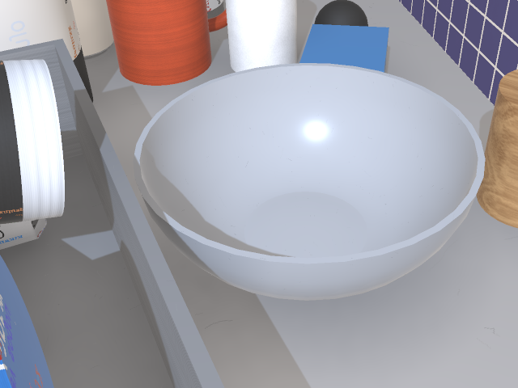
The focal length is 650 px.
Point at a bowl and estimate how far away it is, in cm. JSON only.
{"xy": [308, 178], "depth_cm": 36.0}
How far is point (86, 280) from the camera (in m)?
0.309
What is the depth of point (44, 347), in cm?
27.8
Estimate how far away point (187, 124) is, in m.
0.339
